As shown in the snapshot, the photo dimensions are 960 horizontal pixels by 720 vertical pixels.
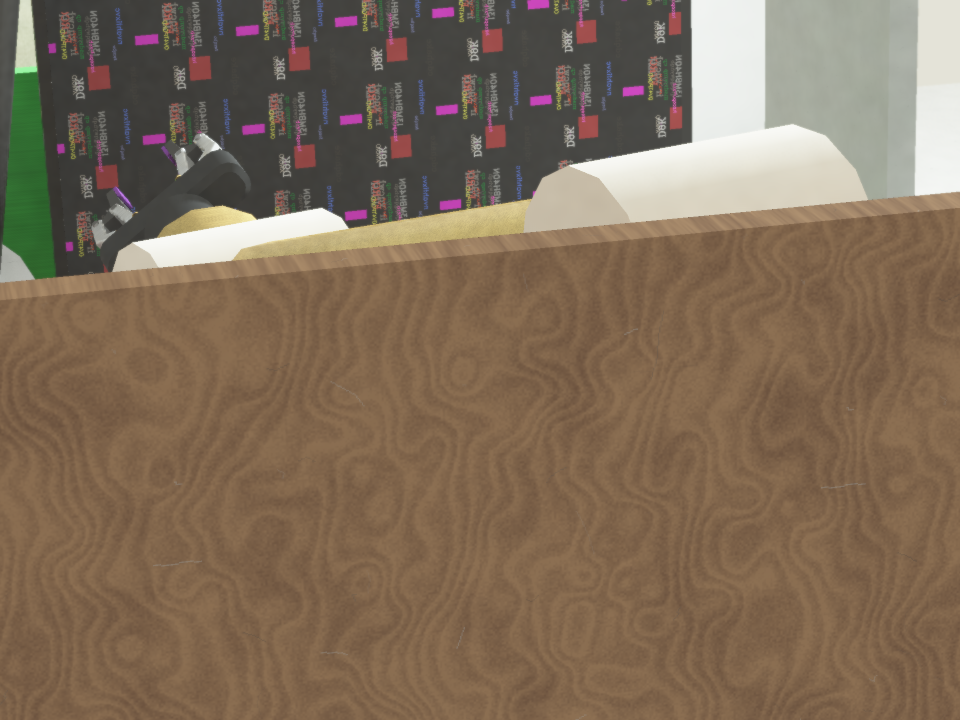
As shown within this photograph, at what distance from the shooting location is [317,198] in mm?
2048

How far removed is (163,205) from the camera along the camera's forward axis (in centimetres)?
156.5

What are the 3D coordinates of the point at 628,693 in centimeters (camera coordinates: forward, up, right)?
(98.4, -12.2, 5.4)

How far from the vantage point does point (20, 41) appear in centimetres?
314.2

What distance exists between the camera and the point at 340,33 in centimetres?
201.3

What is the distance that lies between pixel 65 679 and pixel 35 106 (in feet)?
4.095

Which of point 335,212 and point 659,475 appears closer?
point 659,475

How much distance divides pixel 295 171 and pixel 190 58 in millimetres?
119

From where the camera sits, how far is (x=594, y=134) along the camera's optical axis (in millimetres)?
2094

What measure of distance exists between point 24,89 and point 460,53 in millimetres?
352

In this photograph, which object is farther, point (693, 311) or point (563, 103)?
point (563, 103)

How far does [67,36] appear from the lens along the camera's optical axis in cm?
195.7

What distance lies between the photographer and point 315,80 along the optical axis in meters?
2.019

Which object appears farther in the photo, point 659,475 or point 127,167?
point 127,167

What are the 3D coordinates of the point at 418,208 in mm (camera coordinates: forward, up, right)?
(2073, 116, -47)

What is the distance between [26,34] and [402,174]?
1202mm

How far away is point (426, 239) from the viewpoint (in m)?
1.252

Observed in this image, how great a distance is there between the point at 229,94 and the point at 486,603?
3.604 feet

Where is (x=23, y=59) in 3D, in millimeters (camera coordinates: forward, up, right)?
(3150, 351, -533)

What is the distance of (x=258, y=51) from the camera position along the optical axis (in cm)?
200.0

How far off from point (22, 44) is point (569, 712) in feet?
7.515
